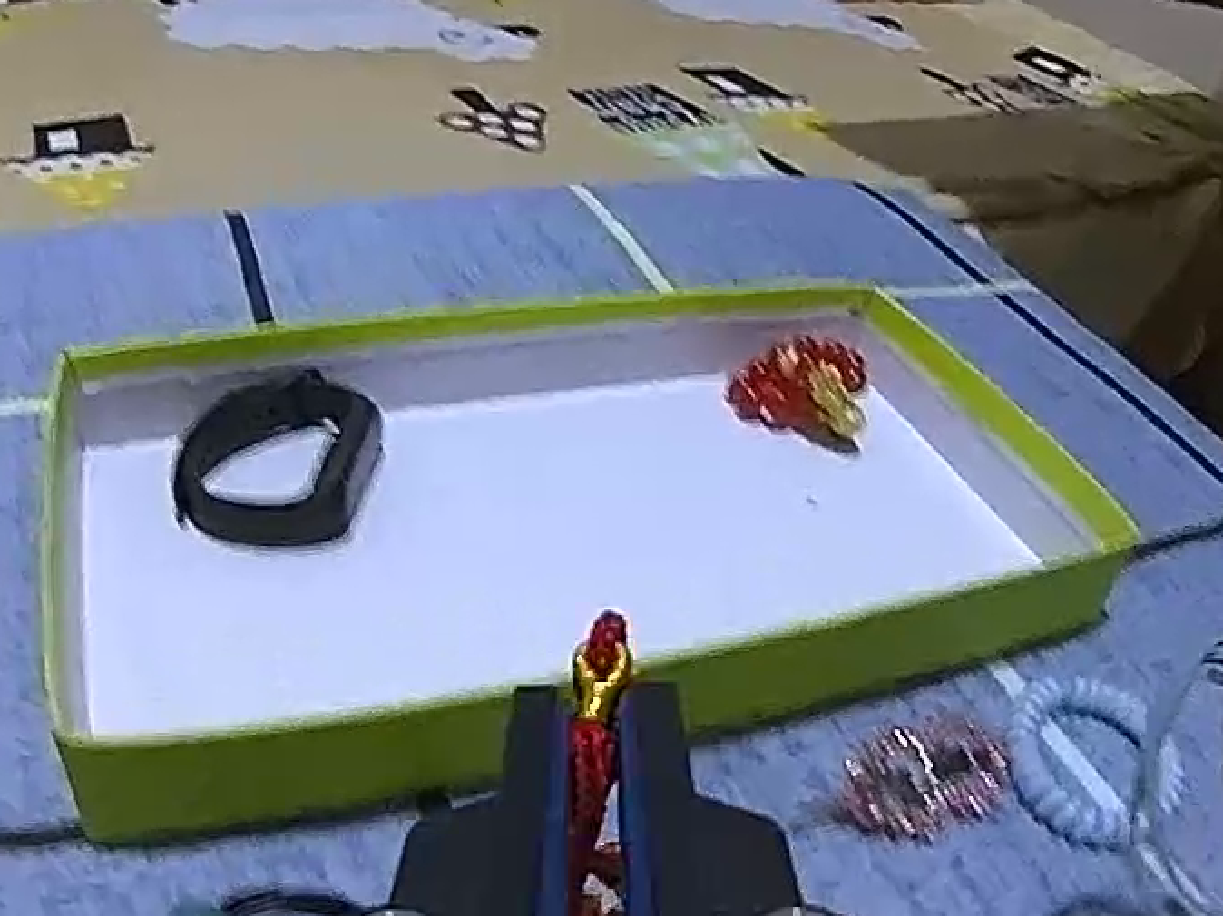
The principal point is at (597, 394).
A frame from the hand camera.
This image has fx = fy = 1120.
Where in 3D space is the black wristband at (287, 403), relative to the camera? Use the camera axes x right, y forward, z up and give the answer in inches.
(-3.5, 12.8, 0.3)
